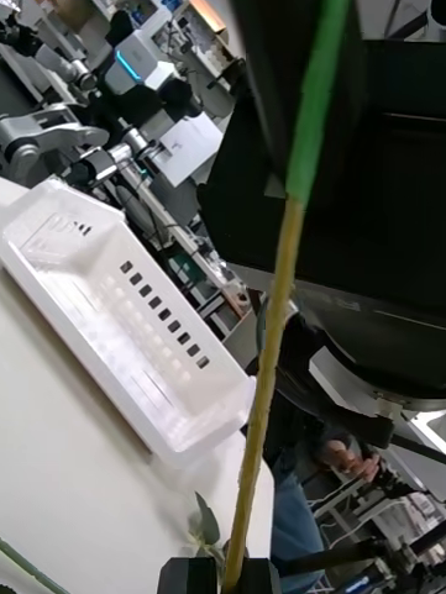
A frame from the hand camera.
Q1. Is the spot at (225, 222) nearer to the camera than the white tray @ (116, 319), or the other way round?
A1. The spot at (225, 222) is closer to the camera.

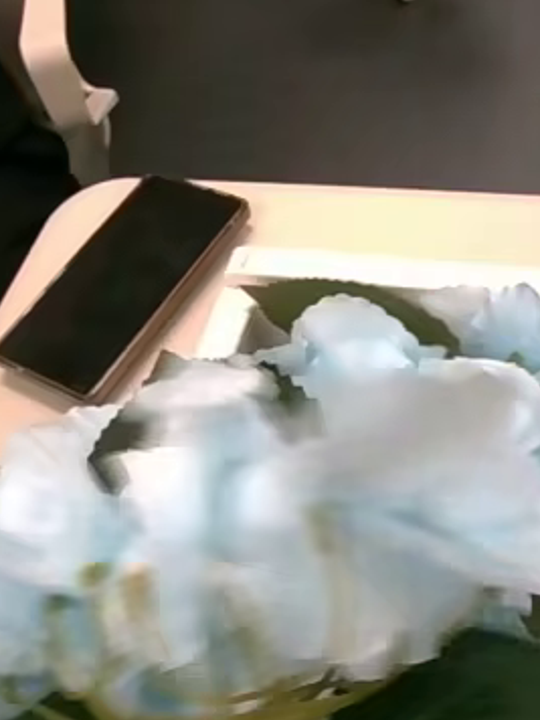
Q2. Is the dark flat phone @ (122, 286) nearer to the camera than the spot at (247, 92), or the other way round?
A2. The dark flat phone @ (122, 286) is closer to the camera.

